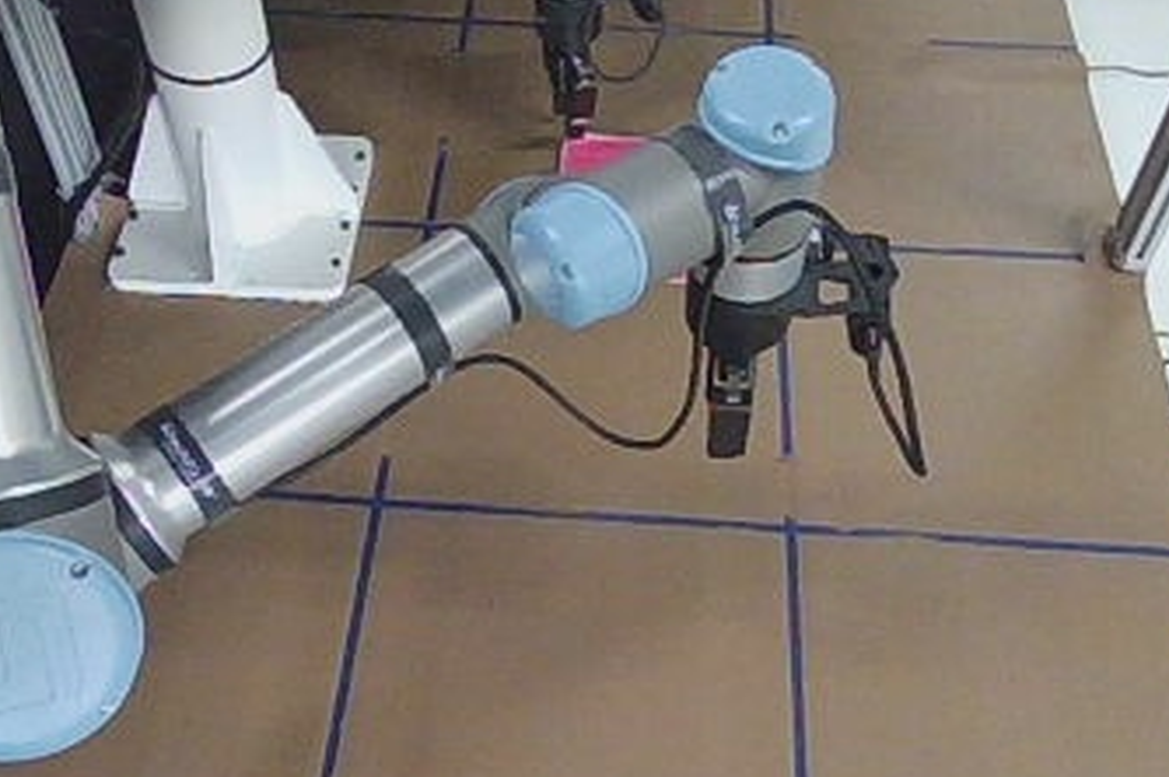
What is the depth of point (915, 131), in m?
1.583
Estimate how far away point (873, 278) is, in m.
0.848
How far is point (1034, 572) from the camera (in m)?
1.207
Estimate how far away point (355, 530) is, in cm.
123.2
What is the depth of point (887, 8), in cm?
173.2
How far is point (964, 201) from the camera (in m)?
1.512
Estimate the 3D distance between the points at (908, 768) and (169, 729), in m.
0.633
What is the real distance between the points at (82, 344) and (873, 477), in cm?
83.3
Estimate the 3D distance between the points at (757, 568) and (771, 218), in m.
0.512
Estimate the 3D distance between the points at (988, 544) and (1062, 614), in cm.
9.3
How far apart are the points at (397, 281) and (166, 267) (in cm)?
70.6
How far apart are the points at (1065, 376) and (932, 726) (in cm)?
45.7
